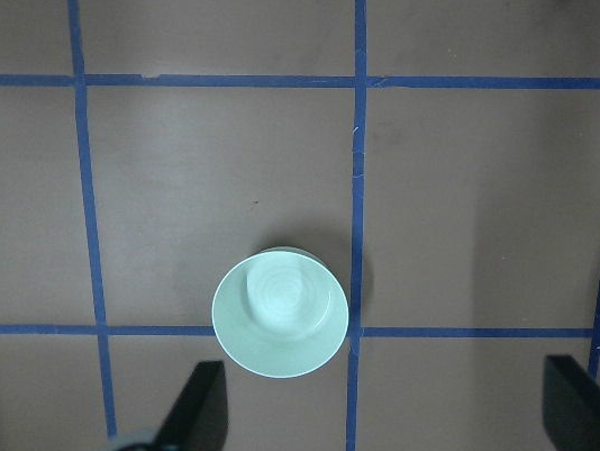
Operator: Where's the mint-green bowl near (279, 315) relative to the claw, left or right?
Robot: Left.
Operator: How far is the mint-green bowl near (279, 315) in front of your fingers, counting only the gripper's forward direction?
Robot: Approx. 13.0 in.
